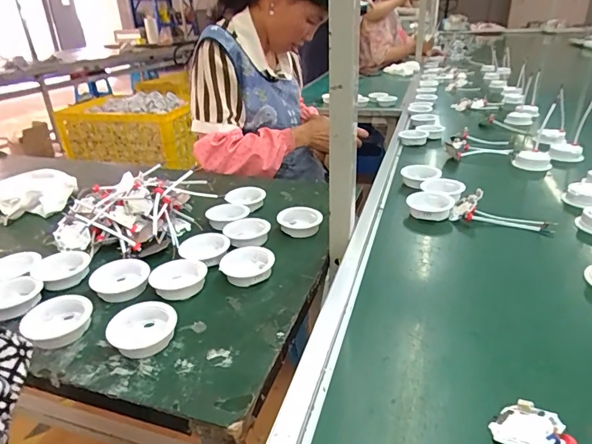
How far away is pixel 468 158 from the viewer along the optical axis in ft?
3.356

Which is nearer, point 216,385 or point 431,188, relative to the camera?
point 216,385

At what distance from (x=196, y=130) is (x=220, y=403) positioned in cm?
80.6

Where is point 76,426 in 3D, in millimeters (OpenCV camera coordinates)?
(-561, 521, 1092)

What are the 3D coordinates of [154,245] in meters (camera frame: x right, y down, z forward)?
(-0.224, 0.037, 0.675)

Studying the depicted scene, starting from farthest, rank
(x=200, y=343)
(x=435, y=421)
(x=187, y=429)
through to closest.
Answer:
(x=200, y=343) → (x=187, y=429) → (x=435, y=421)

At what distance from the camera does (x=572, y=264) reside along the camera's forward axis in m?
0.579

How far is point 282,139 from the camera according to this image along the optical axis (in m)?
1.109

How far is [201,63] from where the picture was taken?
1.023 meters

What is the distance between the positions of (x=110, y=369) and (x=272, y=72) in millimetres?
920

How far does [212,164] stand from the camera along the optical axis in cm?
105.6

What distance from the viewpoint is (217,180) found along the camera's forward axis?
96.1 cm

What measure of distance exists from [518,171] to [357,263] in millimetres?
571

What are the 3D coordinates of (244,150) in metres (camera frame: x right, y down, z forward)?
(-0.129, -0.176, 1.057)

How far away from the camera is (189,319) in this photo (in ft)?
1.718

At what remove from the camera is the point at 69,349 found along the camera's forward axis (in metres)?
0.483

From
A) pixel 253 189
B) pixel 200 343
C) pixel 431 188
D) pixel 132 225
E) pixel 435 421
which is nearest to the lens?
pixel 435 421

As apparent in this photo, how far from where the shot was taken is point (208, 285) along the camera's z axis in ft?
1.918

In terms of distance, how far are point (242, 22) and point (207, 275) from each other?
788 millimetres

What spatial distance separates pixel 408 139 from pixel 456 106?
632 mm

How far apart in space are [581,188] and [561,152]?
29.8 centimetres

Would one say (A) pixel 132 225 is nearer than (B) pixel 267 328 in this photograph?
No

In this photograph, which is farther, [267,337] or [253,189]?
[253,189]
